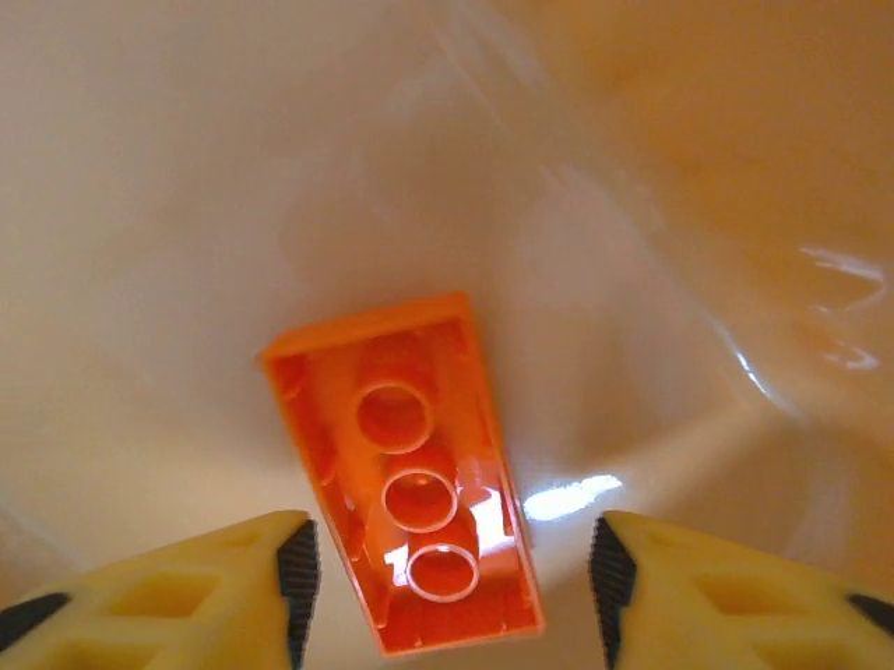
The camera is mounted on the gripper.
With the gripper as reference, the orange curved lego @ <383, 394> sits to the left.
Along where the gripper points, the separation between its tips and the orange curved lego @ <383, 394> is 0.009 meters.
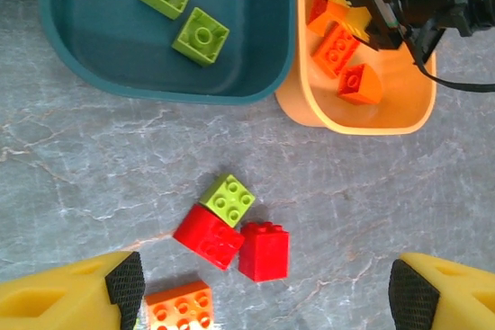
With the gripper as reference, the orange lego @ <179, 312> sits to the left.
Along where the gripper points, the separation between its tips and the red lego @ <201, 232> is 0.147 meters.
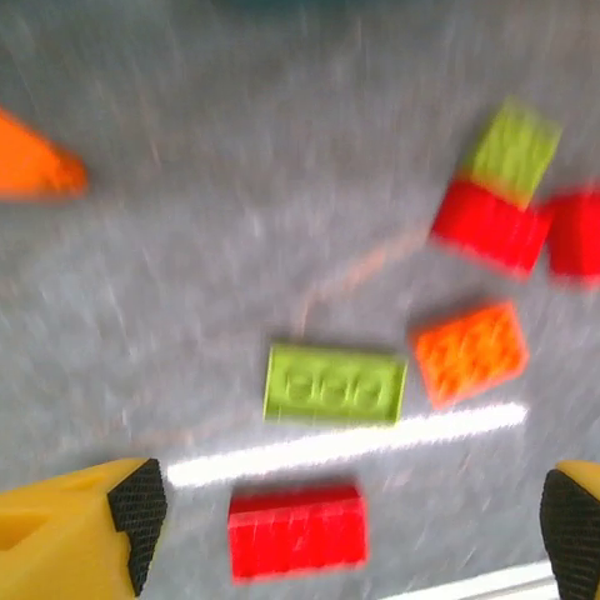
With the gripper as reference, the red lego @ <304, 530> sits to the left.
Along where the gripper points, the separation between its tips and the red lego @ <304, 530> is 0.088 meters.
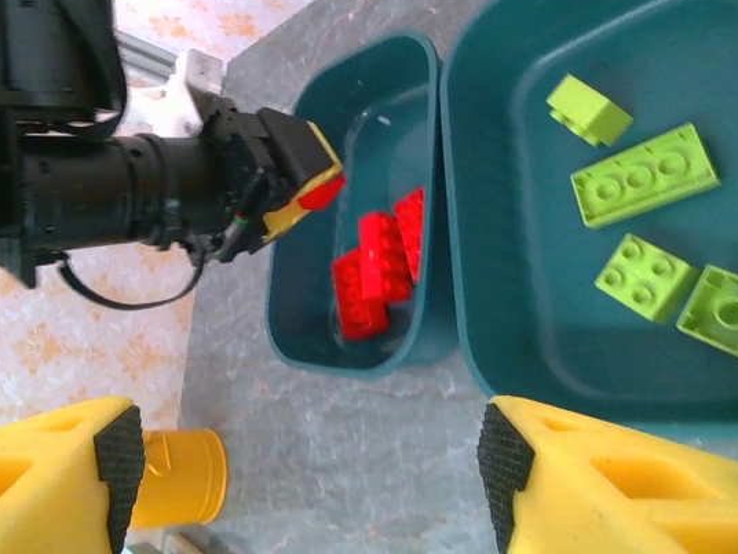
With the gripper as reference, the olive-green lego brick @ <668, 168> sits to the right.
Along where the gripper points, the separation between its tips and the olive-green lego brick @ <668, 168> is 0.188 meters.
